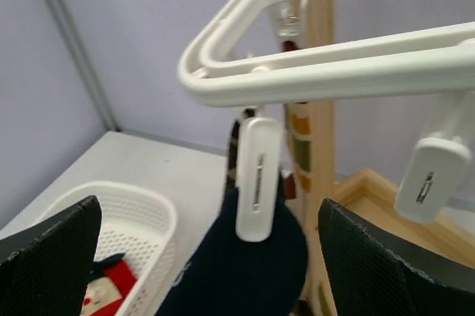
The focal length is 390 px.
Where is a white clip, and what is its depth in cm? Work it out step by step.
Position in the image: (260, 133)
Endpoints: (250, 240), (263, 115)
Size in the image = √((263 − 250)² + (240 − 115)²) = 126 px
Real size ≈ 4.8 cm
Distance = focal length × real size / size in the image = 390 × 4.8 / 126 = 14.9 cm
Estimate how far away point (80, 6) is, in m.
0.751
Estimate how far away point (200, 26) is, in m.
0.638
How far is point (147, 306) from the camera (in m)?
0.545
